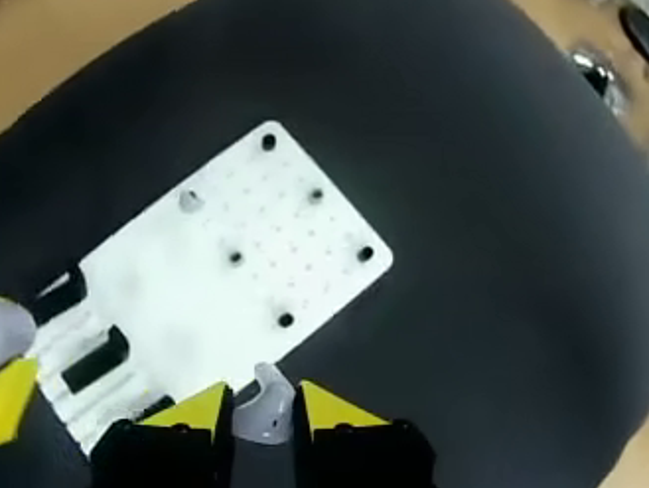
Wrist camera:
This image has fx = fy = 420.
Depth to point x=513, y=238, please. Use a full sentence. The estimated depth of point x=513, y=238 from the camera is 36.1 centimeters.
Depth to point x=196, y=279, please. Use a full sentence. The estimated depth of point x=196, y=279 from the camera is 31.1 centimeters.
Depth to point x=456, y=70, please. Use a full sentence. The estimated depth of point x=456, y=70 from the camera is 39.6 centimeters.
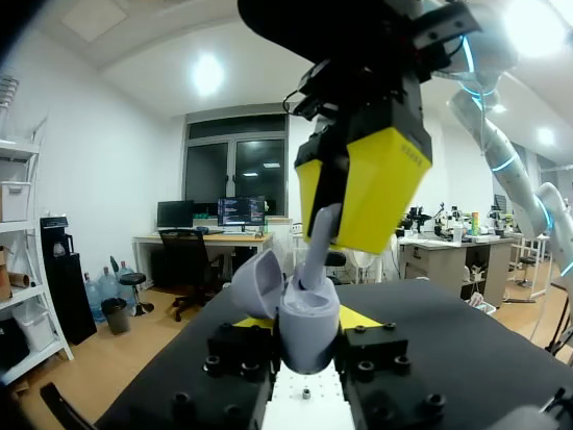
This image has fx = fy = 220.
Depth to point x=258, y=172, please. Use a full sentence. The estimated depth of point x=258, y=172 from the camera is 302.4 centimeters.
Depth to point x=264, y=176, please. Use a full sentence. The estimated depth of point x=264, y=176 from the camera is 301.7 centimeters.
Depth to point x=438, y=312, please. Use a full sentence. The estimated depth of point x=438, y=312 from the camera is 37.9 centimeters.
